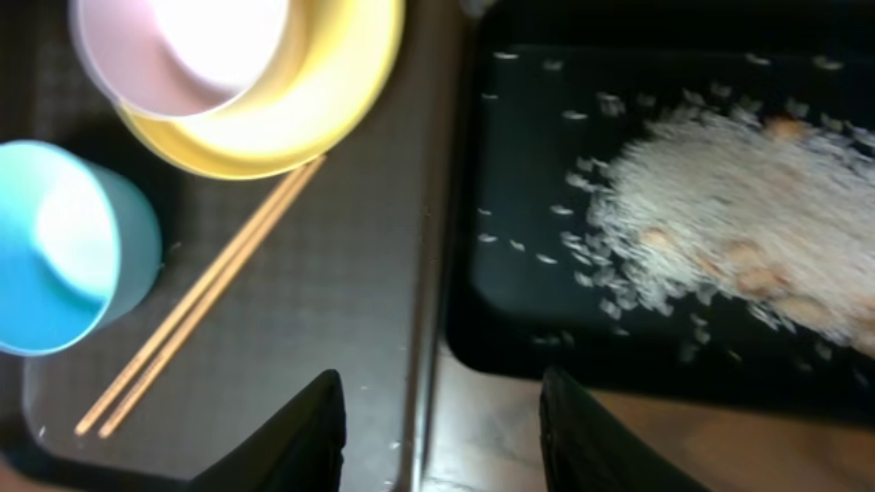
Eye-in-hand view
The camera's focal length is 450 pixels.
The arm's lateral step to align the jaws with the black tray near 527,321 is 52 millimeters right.
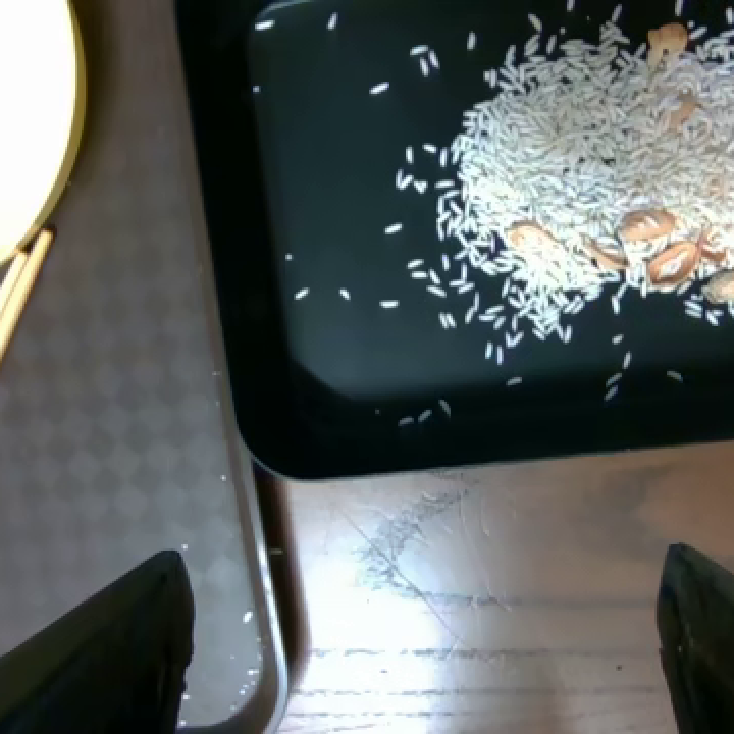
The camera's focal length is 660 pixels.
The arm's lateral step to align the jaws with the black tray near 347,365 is 26 millimeters left.
